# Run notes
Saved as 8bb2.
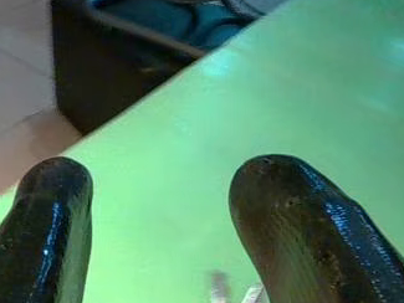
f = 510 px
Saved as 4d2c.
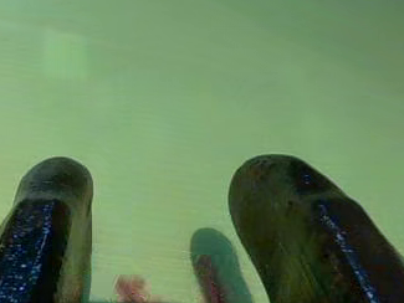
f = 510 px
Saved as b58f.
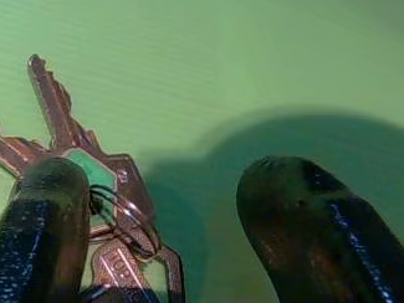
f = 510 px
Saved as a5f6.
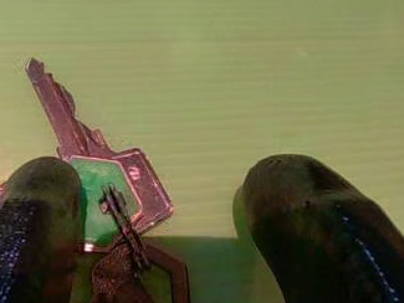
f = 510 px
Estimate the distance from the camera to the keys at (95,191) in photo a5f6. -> about 11.7 cm
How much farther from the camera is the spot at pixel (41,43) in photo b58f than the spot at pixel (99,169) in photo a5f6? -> 2.3 cm
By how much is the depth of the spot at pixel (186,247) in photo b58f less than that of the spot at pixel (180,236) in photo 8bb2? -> 16.3 cm
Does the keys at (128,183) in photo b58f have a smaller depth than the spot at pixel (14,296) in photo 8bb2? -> no
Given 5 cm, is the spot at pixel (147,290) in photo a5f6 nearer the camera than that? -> no
